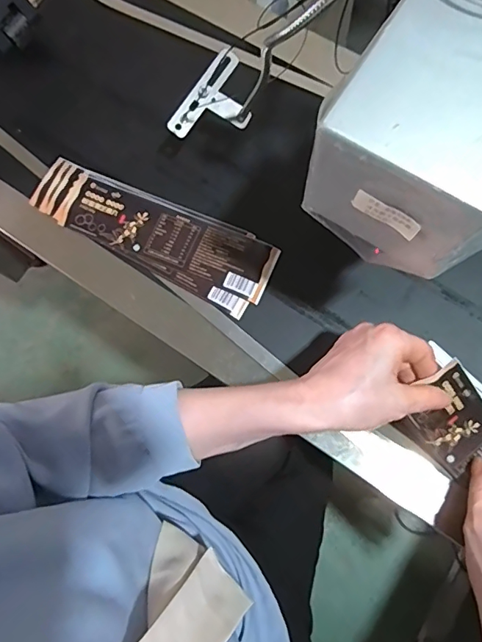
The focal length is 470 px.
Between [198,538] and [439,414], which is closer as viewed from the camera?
[439,414]

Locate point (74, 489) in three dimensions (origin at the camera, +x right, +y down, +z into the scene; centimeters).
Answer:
(-12.6, 12.8, 35.9)

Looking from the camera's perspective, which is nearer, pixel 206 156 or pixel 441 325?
pixel 441 325

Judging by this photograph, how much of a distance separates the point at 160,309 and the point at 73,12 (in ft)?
1.222

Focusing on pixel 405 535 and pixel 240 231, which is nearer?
pixel 240 231

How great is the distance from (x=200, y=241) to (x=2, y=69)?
13.21 inches

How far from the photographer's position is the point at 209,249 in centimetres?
49.2

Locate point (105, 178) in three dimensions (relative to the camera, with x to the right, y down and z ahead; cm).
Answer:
(-14.9, -15.7, 52.2)

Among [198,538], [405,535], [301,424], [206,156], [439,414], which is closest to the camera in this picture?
[301,424]

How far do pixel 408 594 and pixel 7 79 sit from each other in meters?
1.182

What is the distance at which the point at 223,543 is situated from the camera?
0.497m

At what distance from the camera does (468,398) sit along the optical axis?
0.420 metres

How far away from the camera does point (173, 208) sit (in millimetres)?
510

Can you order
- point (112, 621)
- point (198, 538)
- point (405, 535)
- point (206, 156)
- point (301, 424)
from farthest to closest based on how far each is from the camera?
point (405, 535), point (206, 156), point (198, 538), point (301, 424), point (112, 621)

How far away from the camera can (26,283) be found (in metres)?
1.197

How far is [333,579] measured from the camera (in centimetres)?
103.5

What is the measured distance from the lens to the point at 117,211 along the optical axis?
0.512 meters

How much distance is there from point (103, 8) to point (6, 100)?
156mm

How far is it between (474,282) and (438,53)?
28.8 cm

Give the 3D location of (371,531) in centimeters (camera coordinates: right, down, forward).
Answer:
(28.6, 46.2, 103.9)

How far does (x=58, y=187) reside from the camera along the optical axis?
0.522m

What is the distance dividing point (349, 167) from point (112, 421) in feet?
0.794

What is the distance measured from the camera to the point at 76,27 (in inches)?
21.88
